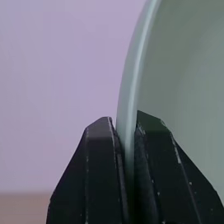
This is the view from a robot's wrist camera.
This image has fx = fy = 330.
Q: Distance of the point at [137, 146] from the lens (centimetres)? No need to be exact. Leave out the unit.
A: 8
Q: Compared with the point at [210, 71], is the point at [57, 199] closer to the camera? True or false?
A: true
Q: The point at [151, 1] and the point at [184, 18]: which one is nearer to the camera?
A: point at [151, 1]
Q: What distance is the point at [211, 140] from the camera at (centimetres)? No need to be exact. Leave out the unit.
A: 13
